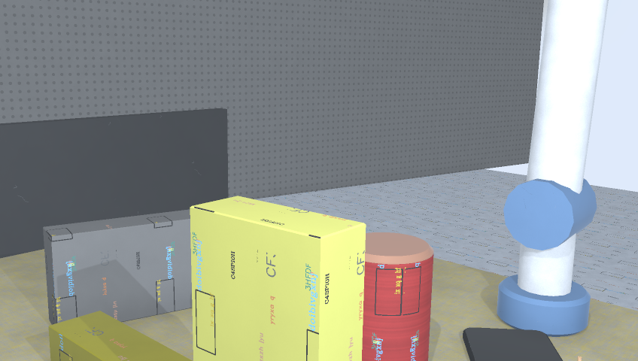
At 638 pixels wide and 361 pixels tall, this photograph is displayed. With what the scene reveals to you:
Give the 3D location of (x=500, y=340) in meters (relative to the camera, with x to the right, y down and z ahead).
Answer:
(0.162, 0.143, 0.599)

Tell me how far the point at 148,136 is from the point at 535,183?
2.011 feet

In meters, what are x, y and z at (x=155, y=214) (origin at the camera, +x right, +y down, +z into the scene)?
(-0.166, 0.035, 0.678)

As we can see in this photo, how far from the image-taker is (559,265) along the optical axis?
62.9 cm

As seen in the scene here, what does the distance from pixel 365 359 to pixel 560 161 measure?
0.257 meters

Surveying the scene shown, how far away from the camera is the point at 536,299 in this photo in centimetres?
62.5

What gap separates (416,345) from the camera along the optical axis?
0.520 metres

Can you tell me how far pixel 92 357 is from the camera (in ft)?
1.623

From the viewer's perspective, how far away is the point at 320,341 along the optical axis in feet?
1.043

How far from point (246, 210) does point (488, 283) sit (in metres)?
0.485

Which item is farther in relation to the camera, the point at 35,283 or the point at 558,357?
the point at 35,283

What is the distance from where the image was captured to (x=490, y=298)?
72.3cm

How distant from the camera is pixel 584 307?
630 mm

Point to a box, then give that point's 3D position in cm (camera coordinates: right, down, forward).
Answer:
(119, 266), at (-18.9, 8.1, 63.3)

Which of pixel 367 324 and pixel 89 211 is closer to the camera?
pixel 367 324

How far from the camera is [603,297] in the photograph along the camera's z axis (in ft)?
8.758

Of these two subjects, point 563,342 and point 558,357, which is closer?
point 558,357

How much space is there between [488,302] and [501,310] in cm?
5.3
